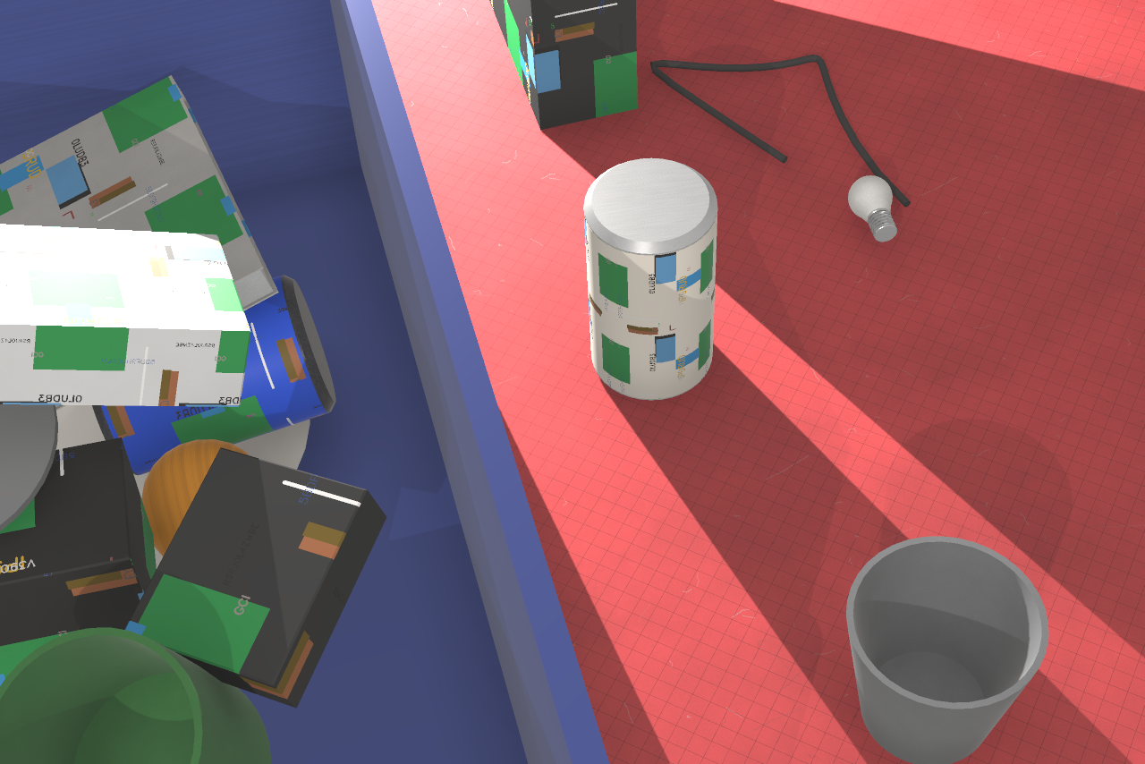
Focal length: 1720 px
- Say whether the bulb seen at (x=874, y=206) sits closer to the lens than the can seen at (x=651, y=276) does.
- Nope
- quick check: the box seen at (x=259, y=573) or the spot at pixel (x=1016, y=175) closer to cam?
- The box seen at (x=259, y=573)
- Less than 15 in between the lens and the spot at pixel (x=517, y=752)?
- Nope
